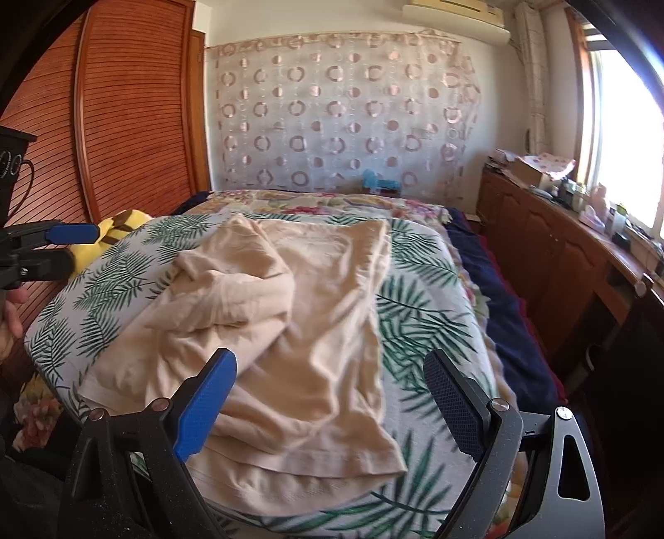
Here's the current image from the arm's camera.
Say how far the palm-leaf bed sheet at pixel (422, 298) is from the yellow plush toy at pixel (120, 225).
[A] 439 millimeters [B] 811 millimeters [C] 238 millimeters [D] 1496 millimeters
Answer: [B] 811 millimeters
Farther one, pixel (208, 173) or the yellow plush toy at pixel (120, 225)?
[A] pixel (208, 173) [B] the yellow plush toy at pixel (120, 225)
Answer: [A] pixel (208, 173)
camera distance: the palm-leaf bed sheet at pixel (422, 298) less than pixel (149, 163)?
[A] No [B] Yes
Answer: [B] Yes
